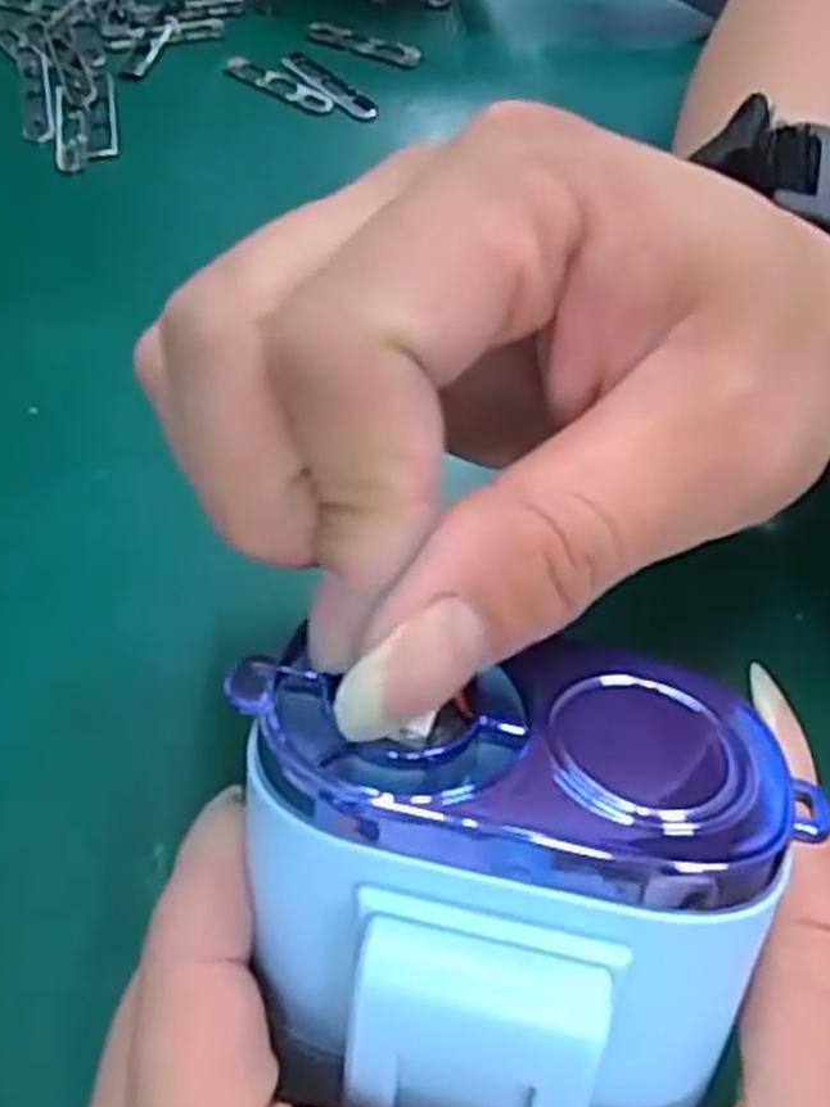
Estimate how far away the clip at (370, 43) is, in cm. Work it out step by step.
Edges: (305, 29), (420, 61)
Actual size: about 4.3 cm
Apparent size = sqrt((420 - 305)^2 + (61 - 29)^2) = 119 px
Focal length: about 990 px
Depth = focal length * actual size / apparent size = 990 * 4.3 / 119 = 35.8 cm
